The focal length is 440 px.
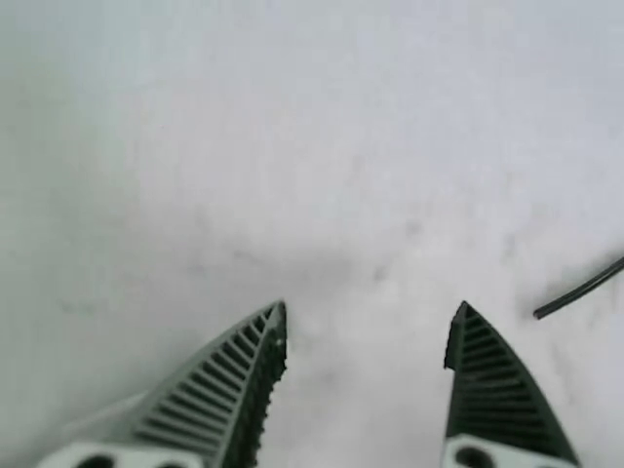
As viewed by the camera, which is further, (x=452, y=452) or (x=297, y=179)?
(x=297, y=179)

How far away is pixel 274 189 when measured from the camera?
0.152 metres

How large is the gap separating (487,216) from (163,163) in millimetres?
114

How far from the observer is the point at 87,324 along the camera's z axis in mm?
143

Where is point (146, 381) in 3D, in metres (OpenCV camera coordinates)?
(-0.050, 0.049, 0.142)

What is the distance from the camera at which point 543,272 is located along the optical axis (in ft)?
0.510

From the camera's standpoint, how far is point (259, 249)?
14.9cm

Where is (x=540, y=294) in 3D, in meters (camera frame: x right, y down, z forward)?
(0.083, 0.023, 0.155)

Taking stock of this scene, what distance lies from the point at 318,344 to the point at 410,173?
6.8 centimetres

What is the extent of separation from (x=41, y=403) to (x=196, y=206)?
0.078 meters

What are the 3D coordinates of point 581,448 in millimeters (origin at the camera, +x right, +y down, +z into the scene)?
(95, 75, 149)

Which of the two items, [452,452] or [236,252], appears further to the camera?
[236,252]

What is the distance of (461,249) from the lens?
15.4cm

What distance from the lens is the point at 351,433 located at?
5.68 inches

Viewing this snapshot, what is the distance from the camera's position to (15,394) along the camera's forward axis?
139mm

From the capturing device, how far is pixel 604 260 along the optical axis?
0.516 feet

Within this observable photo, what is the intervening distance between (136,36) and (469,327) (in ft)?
0.470

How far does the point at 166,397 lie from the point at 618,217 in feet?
0.532

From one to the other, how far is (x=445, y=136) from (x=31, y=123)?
5.62 inches

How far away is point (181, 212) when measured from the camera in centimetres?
14.9

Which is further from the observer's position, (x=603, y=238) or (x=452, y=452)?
(x=603, y=238)
